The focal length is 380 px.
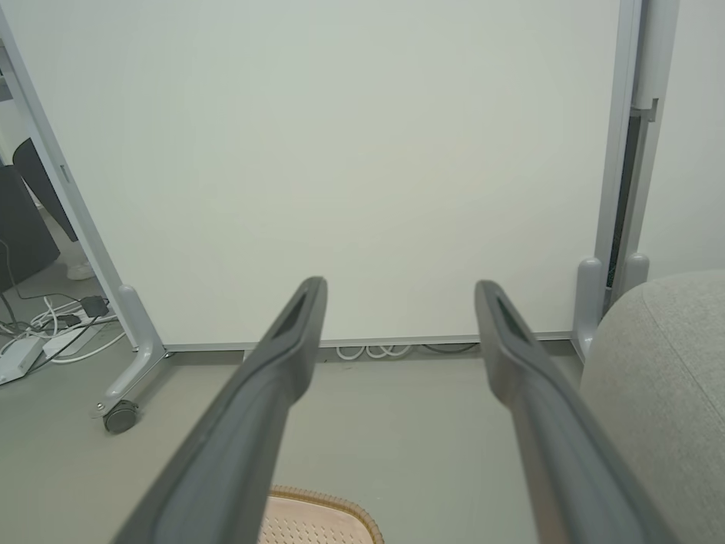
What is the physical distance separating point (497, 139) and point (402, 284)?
31.3 cm

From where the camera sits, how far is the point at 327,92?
59.1 centimetres

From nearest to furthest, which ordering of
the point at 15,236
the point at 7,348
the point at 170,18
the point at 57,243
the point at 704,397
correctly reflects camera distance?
the point at 704,397, the point at 170,18, the point at 7,348, the point at 15,236, the point at 57,243

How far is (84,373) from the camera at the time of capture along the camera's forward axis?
3.349ft

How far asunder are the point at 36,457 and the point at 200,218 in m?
0.584

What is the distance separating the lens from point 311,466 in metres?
0.655

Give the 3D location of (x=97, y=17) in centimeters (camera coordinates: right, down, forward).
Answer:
(-41.5, -39.8, 60.6)

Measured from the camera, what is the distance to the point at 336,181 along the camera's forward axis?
65.8cm

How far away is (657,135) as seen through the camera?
0.523 metres

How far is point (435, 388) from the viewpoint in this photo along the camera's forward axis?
75.8 centimetres

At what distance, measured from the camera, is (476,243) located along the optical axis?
0.660 meters

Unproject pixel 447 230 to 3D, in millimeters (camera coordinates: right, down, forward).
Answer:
(151, -74, 660)

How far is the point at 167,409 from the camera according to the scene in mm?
849

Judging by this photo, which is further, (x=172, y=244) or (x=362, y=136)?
(x=172, y=244)

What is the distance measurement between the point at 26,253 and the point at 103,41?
1.488 m

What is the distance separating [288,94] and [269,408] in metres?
0.621

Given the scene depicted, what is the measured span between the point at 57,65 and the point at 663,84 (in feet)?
3.175

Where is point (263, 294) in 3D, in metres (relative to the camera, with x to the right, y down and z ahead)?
(-0.202, 0.046, 0.803)

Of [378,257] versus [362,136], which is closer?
[362,136]

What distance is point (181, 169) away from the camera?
70.3cm

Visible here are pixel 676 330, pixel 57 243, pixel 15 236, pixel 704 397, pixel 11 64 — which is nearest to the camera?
pixel 704 397

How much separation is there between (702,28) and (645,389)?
51.4 centimetres

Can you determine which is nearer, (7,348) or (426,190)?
(426,190)
